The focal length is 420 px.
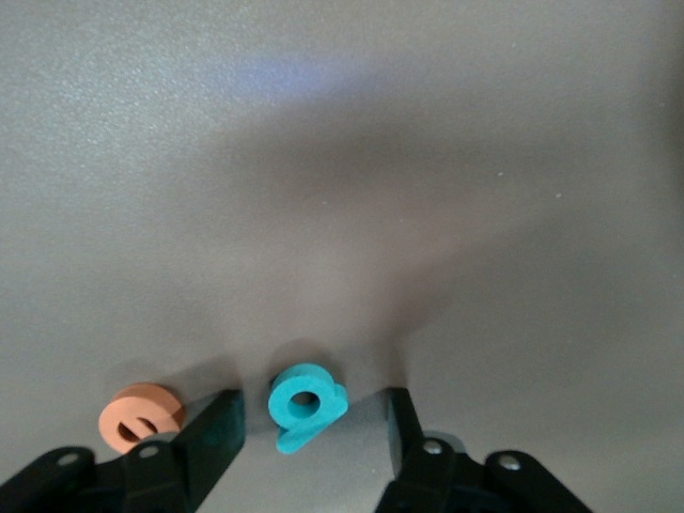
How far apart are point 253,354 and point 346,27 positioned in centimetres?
10.7

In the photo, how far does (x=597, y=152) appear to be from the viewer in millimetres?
129

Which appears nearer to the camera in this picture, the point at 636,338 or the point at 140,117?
the point at 140,117

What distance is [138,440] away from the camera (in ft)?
0.477

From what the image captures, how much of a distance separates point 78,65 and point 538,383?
0.182 m

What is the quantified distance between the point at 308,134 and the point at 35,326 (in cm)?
11.0

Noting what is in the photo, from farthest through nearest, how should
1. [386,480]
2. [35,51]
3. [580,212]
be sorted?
[386,480]
[580,212]
[35,51]

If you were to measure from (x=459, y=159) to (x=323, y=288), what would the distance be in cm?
5.9

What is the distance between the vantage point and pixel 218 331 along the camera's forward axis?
0.459ft

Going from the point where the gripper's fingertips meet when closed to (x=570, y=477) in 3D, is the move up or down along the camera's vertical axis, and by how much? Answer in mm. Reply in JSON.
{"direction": "down", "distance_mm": 30}

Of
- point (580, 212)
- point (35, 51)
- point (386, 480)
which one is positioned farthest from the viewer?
point (386, 480)

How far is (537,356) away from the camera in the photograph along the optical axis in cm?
15.0

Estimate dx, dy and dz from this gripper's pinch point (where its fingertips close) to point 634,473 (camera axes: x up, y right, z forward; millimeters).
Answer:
(-30, 131, 6)

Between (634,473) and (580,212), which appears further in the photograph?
(634,473)

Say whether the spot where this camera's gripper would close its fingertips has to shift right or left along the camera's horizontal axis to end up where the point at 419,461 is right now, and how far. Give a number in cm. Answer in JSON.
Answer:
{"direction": "right", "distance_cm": 3.0}

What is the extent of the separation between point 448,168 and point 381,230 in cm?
2.8

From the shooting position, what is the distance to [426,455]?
110 mm

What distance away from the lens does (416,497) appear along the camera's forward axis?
88 mm

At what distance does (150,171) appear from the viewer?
0.404 feet

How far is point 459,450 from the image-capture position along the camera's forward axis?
0.508 feet

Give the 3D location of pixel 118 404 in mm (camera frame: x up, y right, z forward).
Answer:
(-49, -76, 137)

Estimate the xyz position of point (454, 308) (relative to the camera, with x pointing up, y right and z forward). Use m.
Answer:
(-0.017, 0.038, 0.142)

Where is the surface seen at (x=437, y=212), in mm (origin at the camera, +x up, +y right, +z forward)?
(15, 30, 132)

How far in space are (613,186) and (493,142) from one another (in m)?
0.044

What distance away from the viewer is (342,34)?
0.377 feet

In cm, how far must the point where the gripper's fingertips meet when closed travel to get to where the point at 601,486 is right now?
12.3
